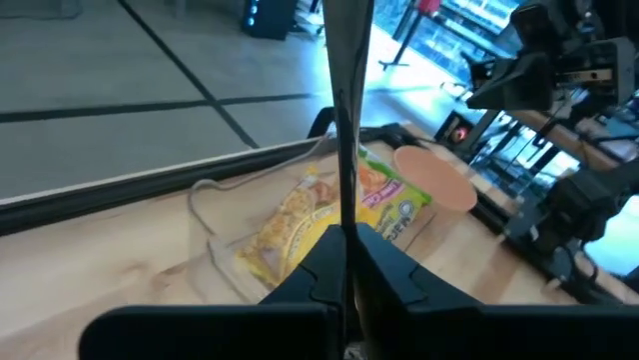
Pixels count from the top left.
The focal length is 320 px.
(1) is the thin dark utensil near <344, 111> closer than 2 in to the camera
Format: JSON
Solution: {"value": false}
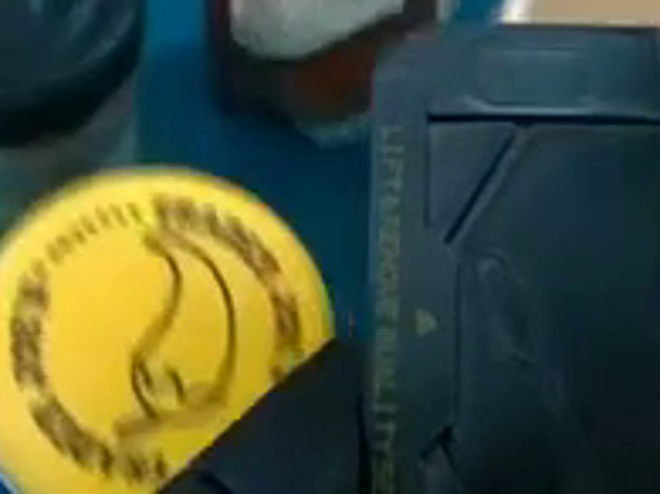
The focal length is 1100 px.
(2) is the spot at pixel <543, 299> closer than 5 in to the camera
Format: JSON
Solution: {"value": true}
